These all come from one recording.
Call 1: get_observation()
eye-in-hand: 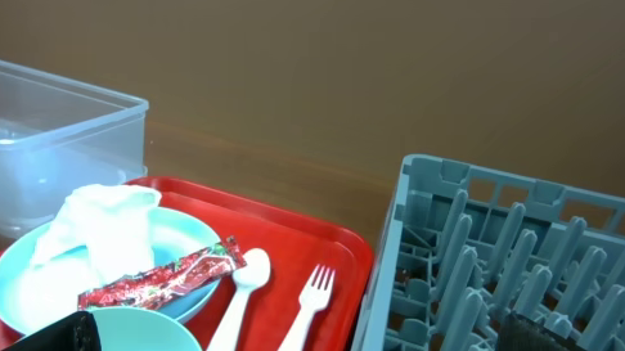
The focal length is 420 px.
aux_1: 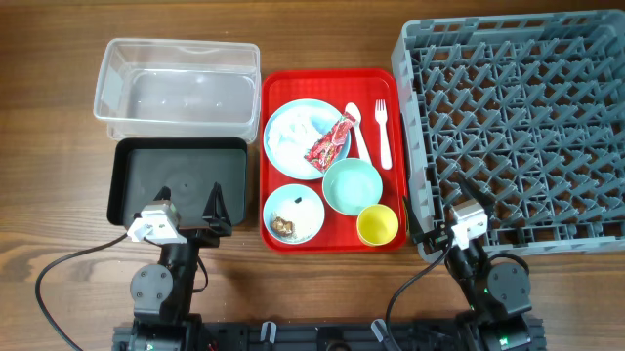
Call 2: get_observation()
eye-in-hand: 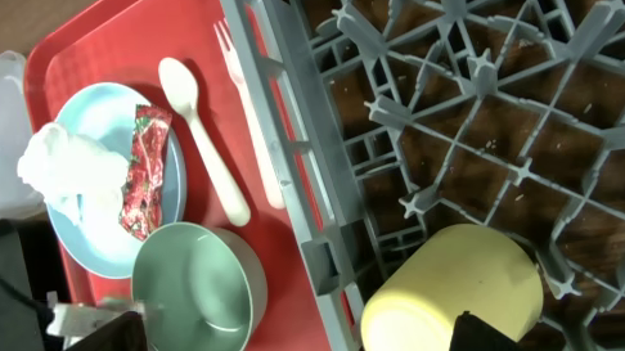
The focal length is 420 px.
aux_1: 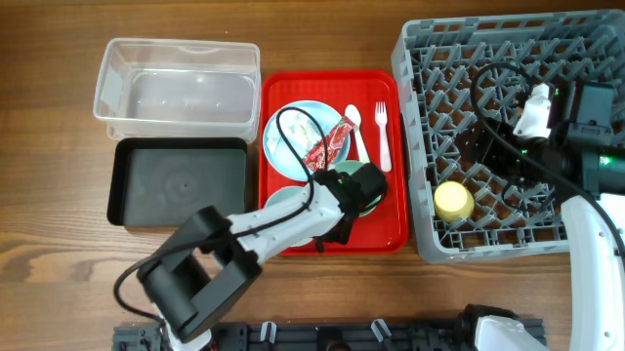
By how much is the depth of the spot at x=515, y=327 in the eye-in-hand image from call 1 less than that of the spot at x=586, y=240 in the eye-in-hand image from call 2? 166 mm
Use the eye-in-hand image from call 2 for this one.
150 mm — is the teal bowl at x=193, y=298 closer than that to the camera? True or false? false
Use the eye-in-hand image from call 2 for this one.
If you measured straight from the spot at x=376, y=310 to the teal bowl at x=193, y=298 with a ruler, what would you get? 221 mm
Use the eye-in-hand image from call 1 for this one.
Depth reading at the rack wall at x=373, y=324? 219 mm
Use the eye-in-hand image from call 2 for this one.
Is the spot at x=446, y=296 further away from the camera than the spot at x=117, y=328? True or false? true
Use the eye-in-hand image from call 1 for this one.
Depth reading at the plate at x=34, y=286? 334 mm
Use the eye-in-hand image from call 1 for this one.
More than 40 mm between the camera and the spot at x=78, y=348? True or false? true
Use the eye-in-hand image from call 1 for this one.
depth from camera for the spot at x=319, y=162 656 mm
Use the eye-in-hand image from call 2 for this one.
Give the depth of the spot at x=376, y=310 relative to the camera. 204 mm
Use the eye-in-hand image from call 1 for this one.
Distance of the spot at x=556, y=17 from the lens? 495 mm
